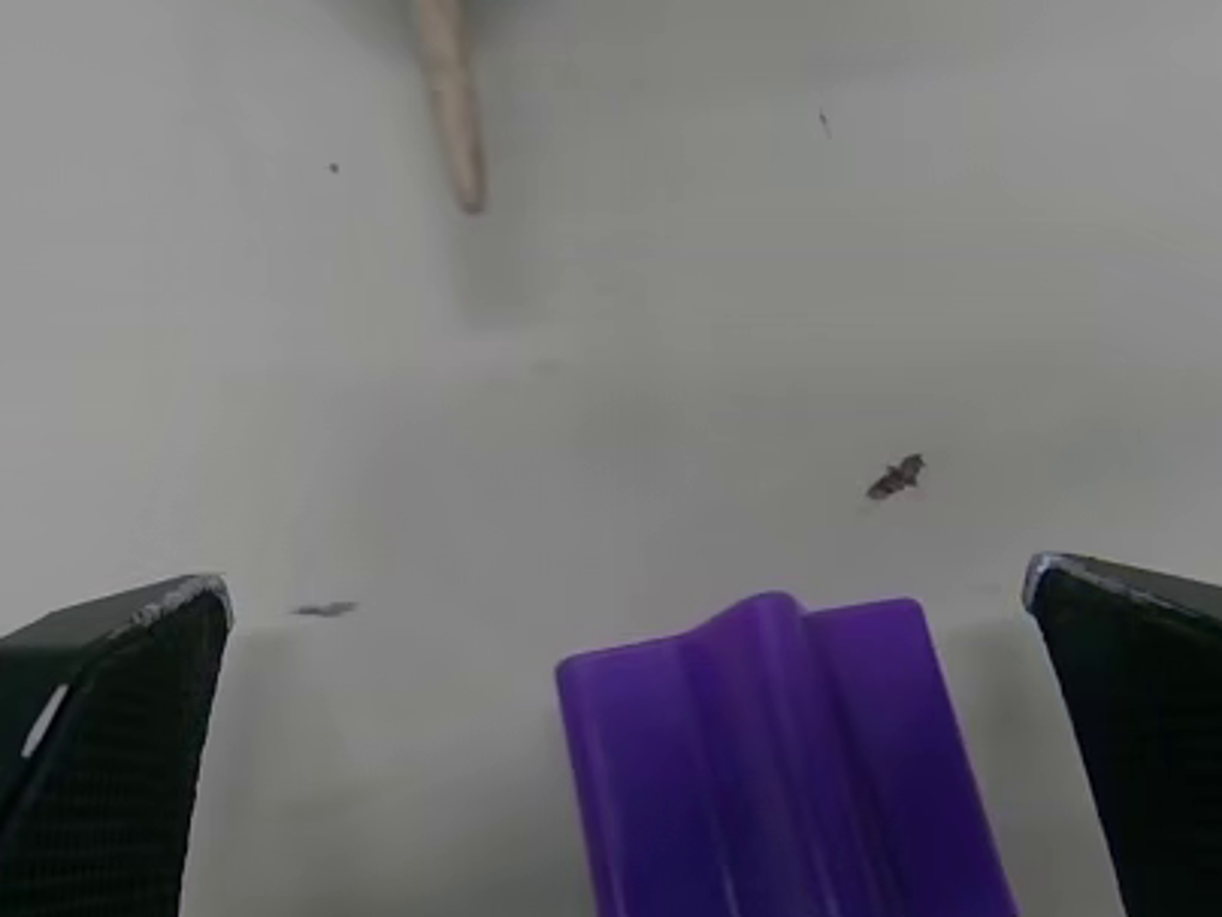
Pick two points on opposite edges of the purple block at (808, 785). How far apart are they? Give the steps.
Physical size ≈ 3.1 cm
Opposite edges: (588, 846), (962, 744)
Size in the image = √((962 - 588)² + (846 - 744)²) = 388 px
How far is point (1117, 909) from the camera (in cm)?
10.0
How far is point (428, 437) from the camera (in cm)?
12.0
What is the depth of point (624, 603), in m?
0.11
